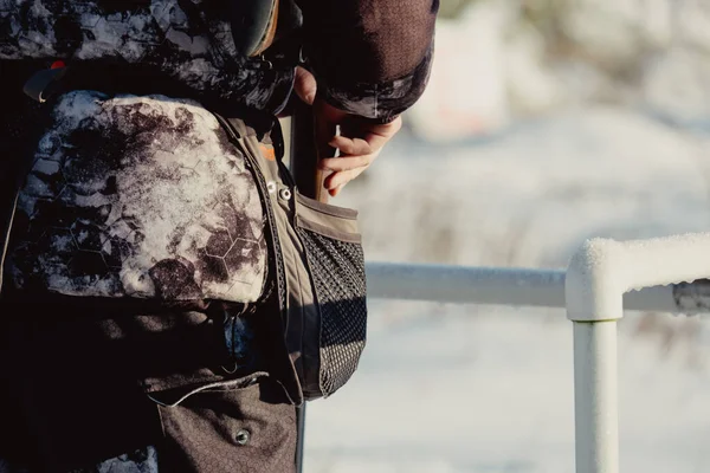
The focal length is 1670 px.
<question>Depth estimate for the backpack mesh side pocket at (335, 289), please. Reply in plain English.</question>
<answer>The scene depth at the backpack mesh side pocket at (335, 289) is 168 cm.</answer>
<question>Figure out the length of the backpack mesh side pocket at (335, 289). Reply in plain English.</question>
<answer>The physical length of the backpack mesh side pocket at (335, 289) comes to roughly 18 cm.</answer>
